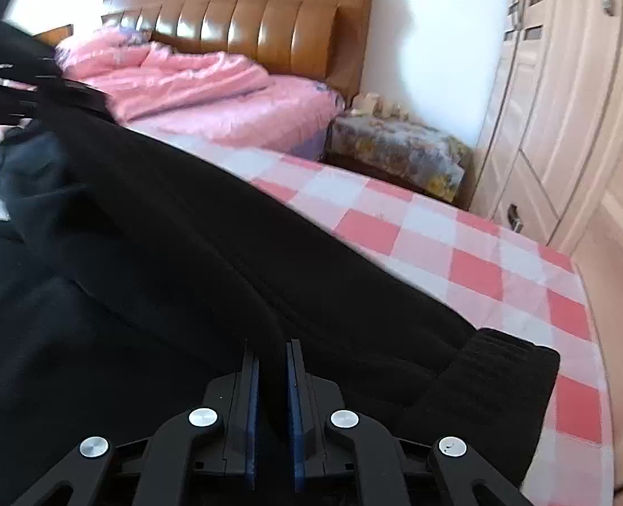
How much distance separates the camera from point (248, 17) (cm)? 136.9
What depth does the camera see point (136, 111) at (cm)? 83.8
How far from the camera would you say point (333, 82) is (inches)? 56.9
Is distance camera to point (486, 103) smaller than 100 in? Yep
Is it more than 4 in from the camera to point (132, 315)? Yep
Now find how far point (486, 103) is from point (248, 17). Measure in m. 1.174
